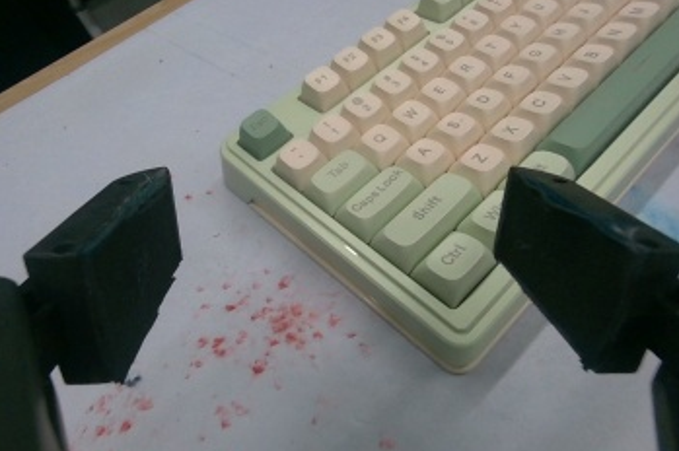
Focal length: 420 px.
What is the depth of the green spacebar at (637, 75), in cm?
16.6
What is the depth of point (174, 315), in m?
0.181
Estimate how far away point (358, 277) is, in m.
0.152
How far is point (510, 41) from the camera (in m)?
0.196
